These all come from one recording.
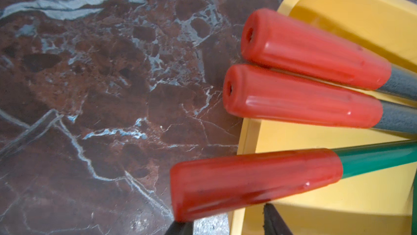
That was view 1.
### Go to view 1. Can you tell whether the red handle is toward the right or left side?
right

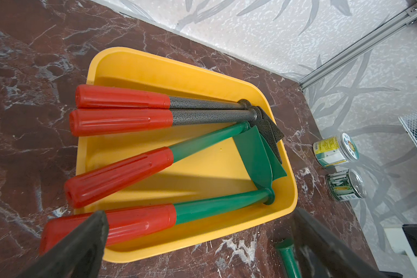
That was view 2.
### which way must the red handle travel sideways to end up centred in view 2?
right

